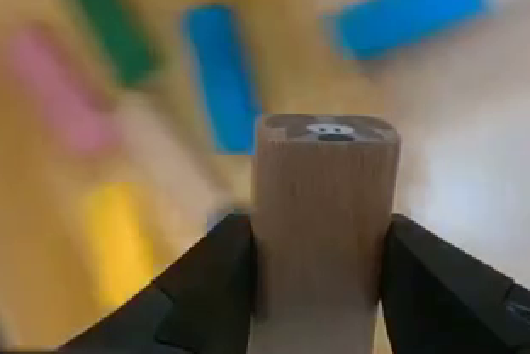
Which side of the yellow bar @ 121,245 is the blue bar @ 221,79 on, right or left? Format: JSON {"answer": "right"}
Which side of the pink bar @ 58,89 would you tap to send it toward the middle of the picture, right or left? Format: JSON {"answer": "left"}
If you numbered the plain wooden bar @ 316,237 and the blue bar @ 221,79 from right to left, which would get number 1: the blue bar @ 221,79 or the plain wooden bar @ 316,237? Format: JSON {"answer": "the plain wooden bar"}
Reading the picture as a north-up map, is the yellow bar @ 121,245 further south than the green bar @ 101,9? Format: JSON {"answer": "yes"}
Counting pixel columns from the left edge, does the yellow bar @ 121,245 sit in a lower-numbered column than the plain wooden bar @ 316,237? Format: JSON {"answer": "yes"}
